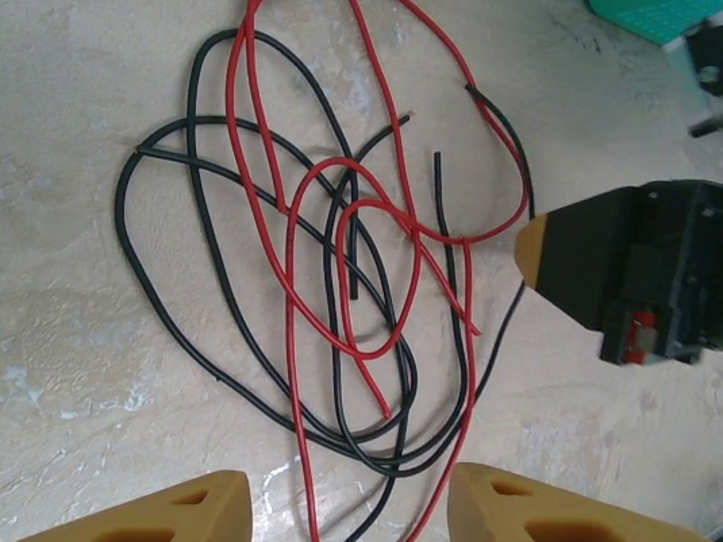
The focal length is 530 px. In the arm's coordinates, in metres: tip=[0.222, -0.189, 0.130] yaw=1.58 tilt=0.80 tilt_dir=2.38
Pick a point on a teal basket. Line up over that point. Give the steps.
Teal basket: at (657, 8)
Where the gripper would land: (155, 412)
Gap right in the image ≈ 0.282 m
Gap up in the image ≈ 0.233 m
Image right, in the arm's axes = (cos(yaw), sin(yaw)) = (cos(1.58), sin(1.58)) = (-0.009, 1.000)
Image up, in the arm's axes = (-sin(yaw), cos(yaw)) = (-1.000, -0.009)
Move = gap right × image right + gap up × image up = 0.282 × (-0.009, 1.000) + 0.233 × (-1.000, -0.009) = (-0.236, 0.280) m
Target = tip + move = (0.222, -0.189) + (-0.236, 0.280) = (-0.014, 0.091) m
Length of the move = √((-0.236)² + 0.280²) = 0.366 m
Lined up before the move (within 0.02 m)? 0.366 ≥ 0.02, so no
